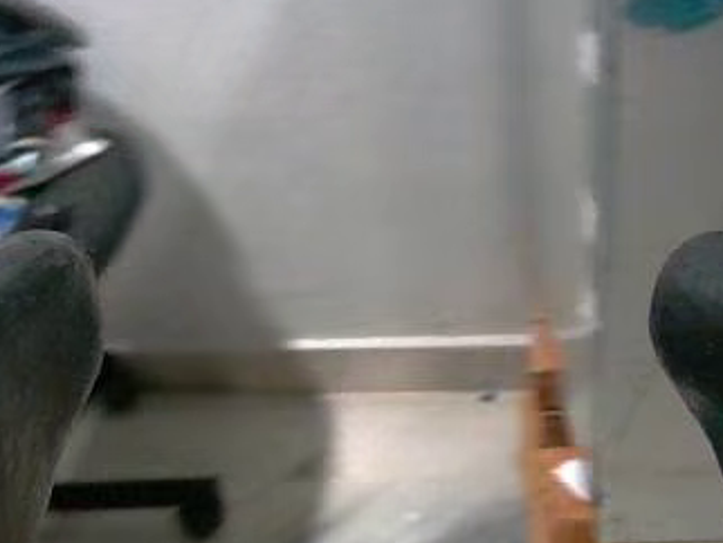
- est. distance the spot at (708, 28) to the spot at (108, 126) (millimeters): 801
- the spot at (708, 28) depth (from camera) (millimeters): 545
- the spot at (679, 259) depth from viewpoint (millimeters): 105
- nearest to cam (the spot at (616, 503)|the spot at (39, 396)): spot at (39, 396)
